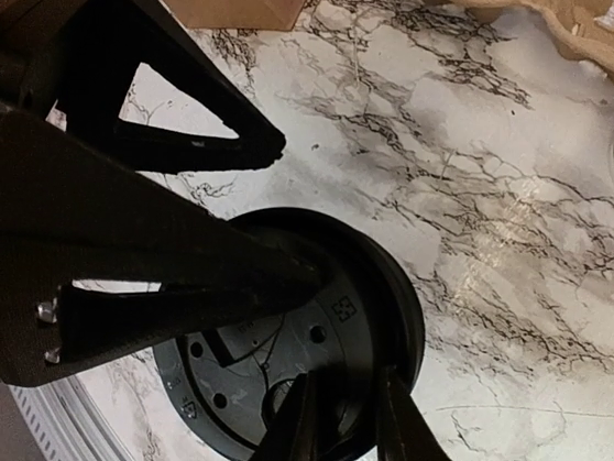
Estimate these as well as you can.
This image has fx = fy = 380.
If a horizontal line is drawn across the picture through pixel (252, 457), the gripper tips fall above it.
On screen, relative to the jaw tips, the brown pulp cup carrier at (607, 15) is higher.
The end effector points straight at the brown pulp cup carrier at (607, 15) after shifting 19.8 cm right and 11.6 cm up.
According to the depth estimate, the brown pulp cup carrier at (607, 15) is 21.4 cm from the camera.
